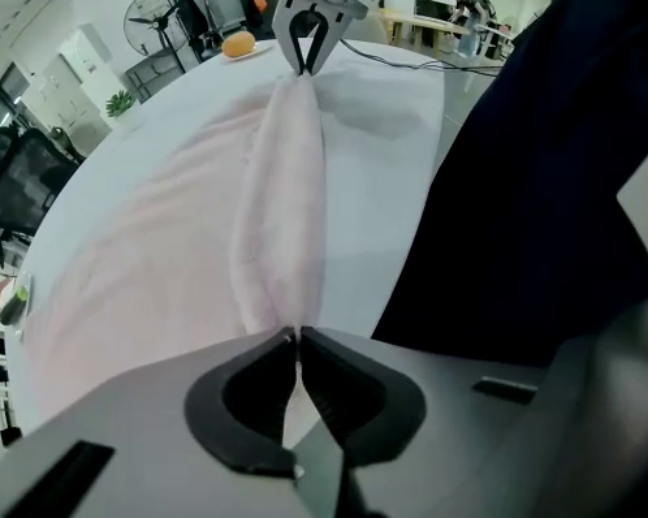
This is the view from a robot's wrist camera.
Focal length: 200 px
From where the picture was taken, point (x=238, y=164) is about 17.2 cm away.
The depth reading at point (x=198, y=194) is 16.2 cm.
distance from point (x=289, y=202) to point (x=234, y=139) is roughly 12.7 cm
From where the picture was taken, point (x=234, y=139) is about 18.8 cm away.
